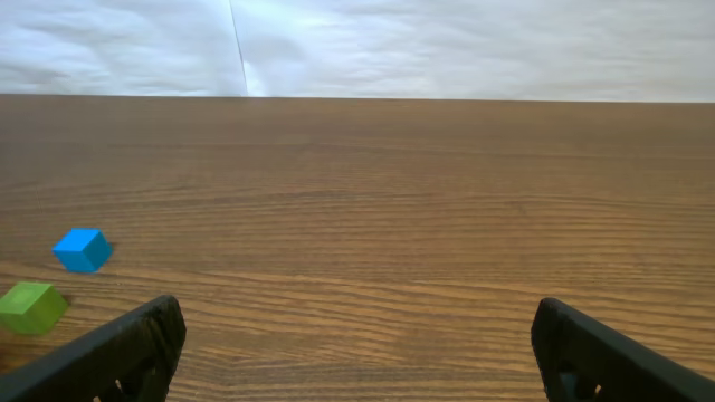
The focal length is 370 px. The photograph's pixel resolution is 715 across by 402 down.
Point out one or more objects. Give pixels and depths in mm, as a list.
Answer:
- green cube (32, 307): 251 mm
- blue cube (83, 249): 299 mm
- pale wall (447, 46): 540 mm

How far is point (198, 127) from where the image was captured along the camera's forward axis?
52.9cm

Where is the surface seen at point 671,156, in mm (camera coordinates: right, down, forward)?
(388, -59, 445)

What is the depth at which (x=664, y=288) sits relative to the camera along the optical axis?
0.952 feet

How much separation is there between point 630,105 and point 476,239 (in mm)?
428

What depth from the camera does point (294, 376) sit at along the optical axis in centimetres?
23.5

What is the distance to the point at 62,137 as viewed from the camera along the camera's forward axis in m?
0.510

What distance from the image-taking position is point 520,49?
0.534m

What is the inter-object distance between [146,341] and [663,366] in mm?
105

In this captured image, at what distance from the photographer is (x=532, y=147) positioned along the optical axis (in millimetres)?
468

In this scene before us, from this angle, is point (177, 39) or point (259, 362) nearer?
point (259, 362)

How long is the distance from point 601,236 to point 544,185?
0.273 ft

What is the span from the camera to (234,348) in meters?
0.250

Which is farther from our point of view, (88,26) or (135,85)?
(135,85)

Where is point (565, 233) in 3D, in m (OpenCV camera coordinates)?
(0.198, 0.027, 0.342)

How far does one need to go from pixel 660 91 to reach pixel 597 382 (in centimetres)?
67.3

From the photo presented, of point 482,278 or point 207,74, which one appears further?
point 207,74

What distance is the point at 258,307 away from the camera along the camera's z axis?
0.282 meters
